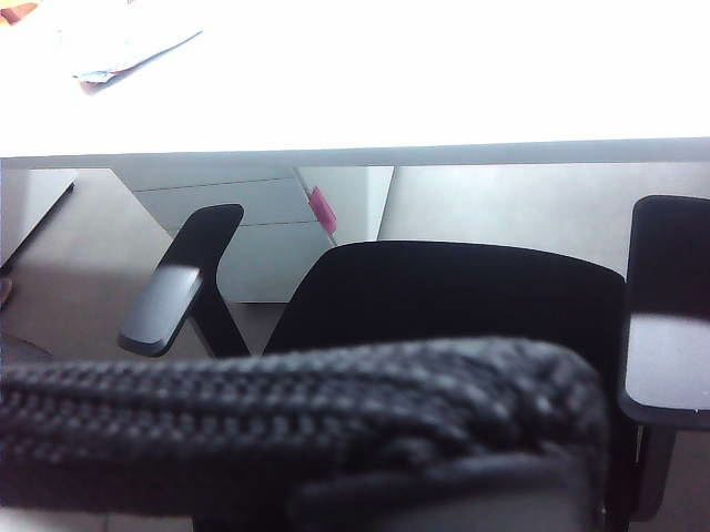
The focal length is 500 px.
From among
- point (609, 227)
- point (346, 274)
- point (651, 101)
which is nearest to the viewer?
point (651, 101)

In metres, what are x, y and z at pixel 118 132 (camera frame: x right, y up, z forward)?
(-0.322, 0.175, 0.672)

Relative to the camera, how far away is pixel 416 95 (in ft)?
1.677

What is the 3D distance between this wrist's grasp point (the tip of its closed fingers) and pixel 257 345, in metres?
1.292

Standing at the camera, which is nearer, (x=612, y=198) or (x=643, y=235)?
(x=643, y=235)

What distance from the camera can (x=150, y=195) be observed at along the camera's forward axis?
3.679ft

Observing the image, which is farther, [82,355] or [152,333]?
[82,355]

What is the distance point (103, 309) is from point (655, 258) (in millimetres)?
1599

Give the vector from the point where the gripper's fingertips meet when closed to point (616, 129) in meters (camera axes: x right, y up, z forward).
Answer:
(0.208, 0.143, 0.300)

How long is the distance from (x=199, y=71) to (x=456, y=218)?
0.880 metres

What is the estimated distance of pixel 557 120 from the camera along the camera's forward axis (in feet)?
1.390

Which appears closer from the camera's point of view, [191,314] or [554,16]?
[554,16]

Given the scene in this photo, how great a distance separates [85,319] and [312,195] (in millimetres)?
1028

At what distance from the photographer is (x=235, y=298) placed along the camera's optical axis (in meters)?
1.415

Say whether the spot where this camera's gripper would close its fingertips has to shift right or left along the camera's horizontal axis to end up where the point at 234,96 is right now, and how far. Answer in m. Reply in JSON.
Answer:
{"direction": "left", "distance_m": 0.150}

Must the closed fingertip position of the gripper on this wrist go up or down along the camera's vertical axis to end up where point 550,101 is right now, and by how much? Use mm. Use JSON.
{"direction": "up", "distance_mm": 179}

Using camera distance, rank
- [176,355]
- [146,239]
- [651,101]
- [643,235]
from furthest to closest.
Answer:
[146,239]
[176,355]
[643,235]
[651,101]

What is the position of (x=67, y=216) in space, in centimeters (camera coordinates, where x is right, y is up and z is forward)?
(-117.5, 19.1, 202.4)

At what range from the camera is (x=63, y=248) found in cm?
189.3

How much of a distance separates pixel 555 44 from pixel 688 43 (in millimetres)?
112

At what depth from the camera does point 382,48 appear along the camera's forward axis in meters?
0.591

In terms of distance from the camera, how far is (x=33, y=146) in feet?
2.393

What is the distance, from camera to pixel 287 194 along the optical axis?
100.7 centimetres

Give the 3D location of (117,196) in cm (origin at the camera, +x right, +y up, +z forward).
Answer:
(-96.6, 26.8, 200.4)

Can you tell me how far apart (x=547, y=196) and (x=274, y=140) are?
102.4 cm

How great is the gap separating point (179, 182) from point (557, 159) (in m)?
0.844

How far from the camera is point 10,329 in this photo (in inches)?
67.14
